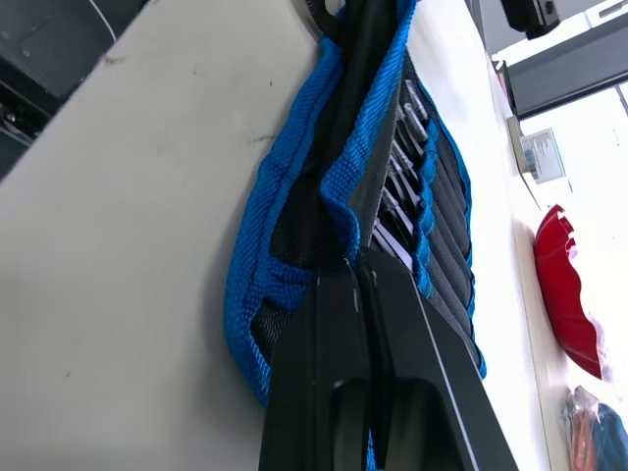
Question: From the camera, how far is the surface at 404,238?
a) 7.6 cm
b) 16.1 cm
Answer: b) 16.1 cm

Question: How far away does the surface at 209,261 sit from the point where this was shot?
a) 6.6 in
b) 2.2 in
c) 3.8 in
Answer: c) 3.8 in

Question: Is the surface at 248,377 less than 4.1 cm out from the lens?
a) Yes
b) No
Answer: b) No

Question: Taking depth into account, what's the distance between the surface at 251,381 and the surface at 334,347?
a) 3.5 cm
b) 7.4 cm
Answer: a) 3.5 cm

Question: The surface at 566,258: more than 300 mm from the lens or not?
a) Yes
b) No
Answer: a) Yes

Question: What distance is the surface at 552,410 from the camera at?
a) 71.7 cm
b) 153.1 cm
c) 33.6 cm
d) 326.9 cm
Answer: c) 33.6 cm

